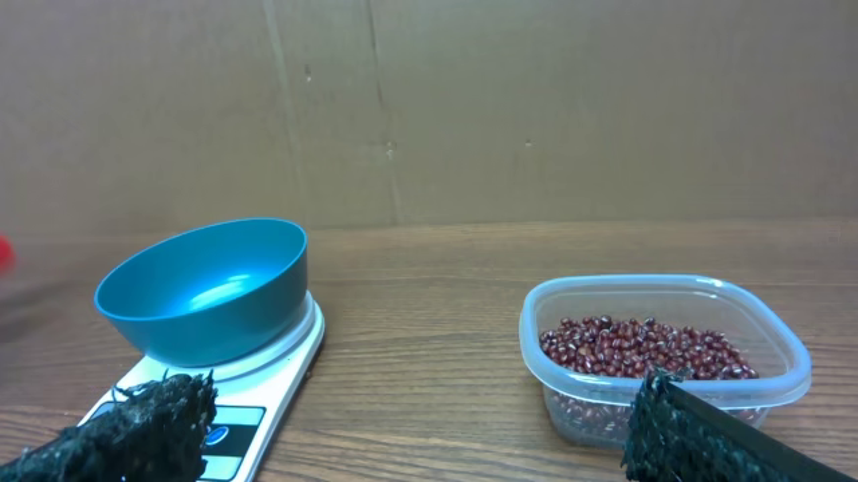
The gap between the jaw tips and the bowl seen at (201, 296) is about 40 centimetres.
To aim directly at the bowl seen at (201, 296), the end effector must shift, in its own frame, down.
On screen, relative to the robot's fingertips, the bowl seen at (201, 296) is higher.
